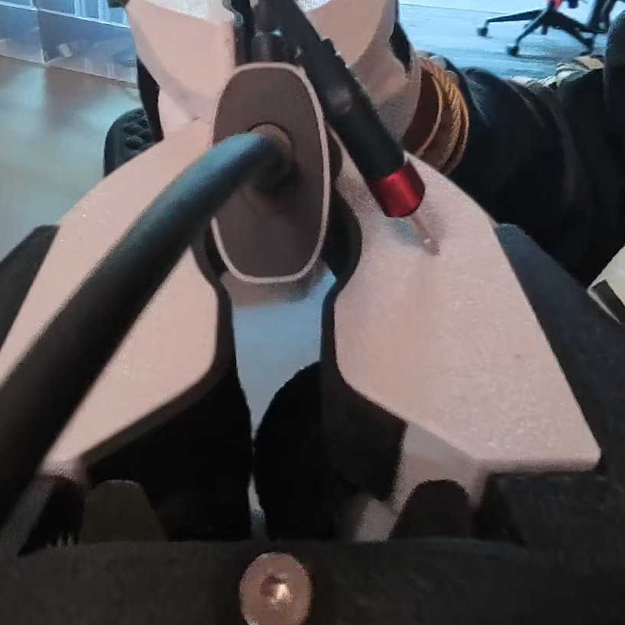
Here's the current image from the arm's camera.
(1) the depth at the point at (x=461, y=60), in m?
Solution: 3.06
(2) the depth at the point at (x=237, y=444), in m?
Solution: 0.23
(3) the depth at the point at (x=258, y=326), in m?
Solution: 0.29
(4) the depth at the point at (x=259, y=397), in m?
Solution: 0.25
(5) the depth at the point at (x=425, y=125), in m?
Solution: 0.31
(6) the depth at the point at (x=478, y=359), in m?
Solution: 0.08
